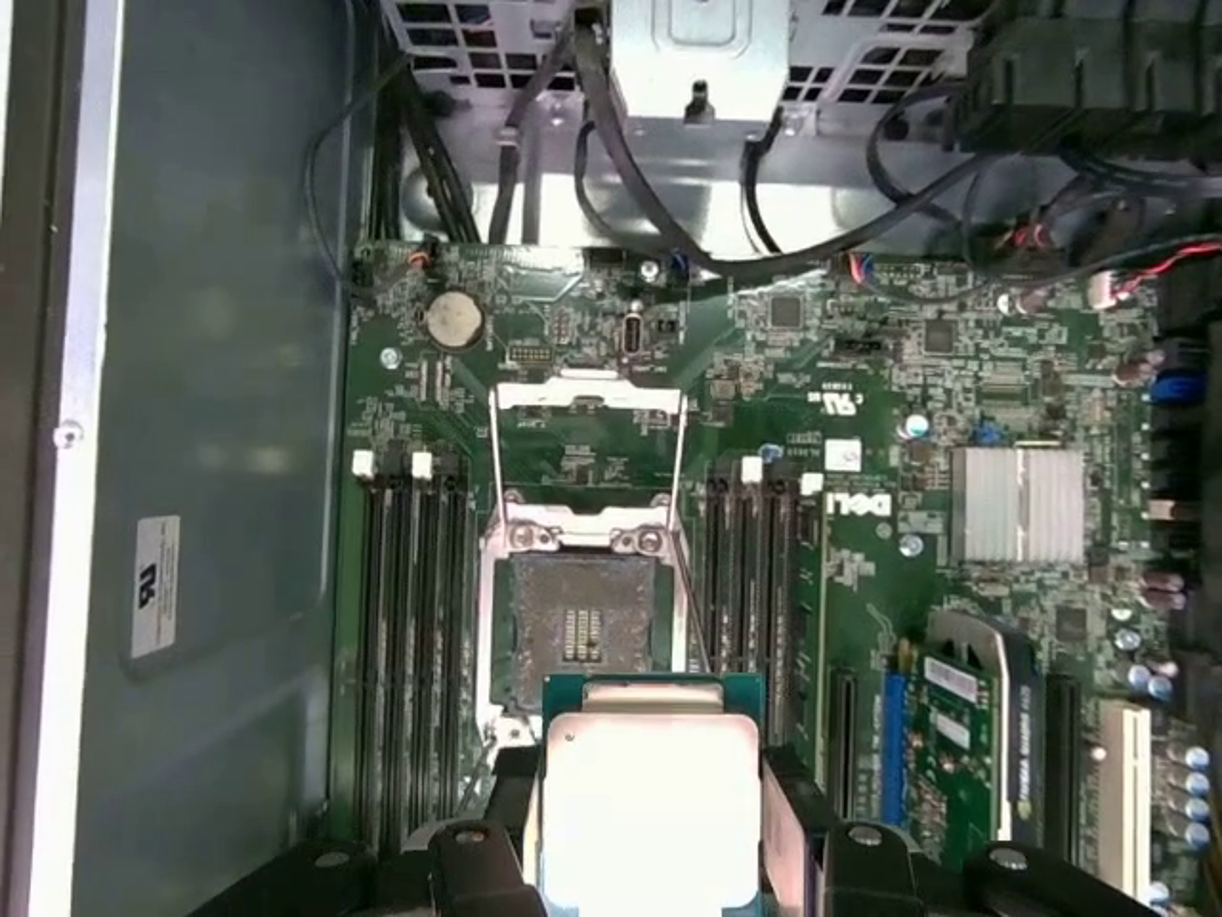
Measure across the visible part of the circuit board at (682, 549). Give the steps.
True span: about 29.9 cm
Endpoints: (341, 539), (1144, 563)
Span in pixels = sqrt((1144 - 341)^2 + (563 - 539)^2) = 803 px
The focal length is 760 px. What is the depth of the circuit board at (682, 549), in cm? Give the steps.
Depth = focal length * true span / span in pixels = 760 * 29.9 / 803 = 28.3 cm
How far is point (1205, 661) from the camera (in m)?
0.27
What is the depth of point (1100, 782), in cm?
27.1
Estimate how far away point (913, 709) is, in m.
0.26
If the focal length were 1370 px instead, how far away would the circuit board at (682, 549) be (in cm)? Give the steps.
Depth = focal length * true span / span in pixels = 1370 * 29.9 / 803 = 51.0 cm
